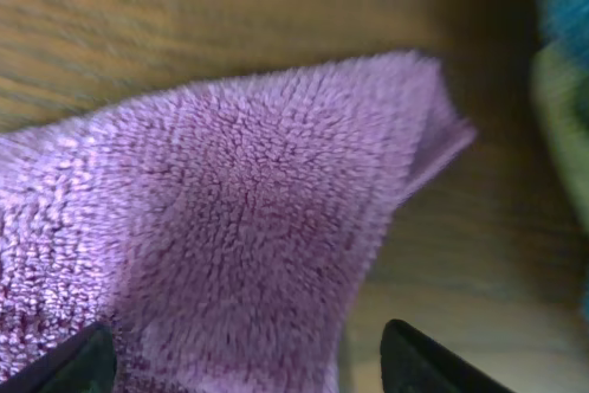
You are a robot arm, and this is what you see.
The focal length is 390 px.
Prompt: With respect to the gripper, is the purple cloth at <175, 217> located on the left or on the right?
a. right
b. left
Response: b

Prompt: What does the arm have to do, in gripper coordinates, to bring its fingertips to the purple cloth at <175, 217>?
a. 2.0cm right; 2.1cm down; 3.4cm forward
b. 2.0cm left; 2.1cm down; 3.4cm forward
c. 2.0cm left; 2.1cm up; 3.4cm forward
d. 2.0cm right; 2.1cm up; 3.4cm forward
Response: c

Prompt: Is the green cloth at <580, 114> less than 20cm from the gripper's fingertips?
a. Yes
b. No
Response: a

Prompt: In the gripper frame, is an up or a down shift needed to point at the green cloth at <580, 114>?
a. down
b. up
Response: b

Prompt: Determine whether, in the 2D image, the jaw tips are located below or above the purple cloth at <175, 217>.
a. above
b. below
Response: b

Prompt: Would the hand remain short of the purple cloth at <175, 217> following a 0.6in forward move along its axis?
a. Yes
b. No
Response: a

